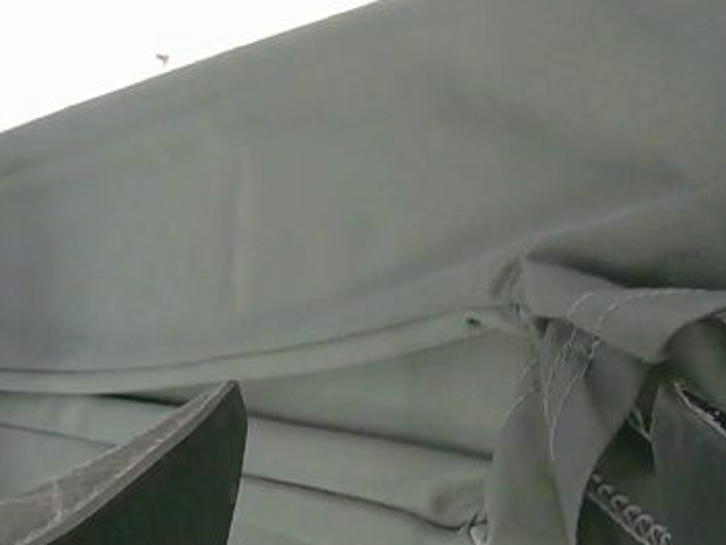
Where along the depth axis is the point at <355, 244>, counting from the camera? Round it. Write numbers in words.
twenty-four centimetres

Which is the more distant of the point at <364, 143> and the point at <147, 477>?
the point at <364, 143>

What's the front-to-back distance from the point at <650, 58> to the point at <347, 370>, relative to the camera? Round it. Write numbers in words.
six centimetres

Find the distance between the point at <275, 230> and the point at <355, 244>. Round it. Write numbers in words.
four centimetres

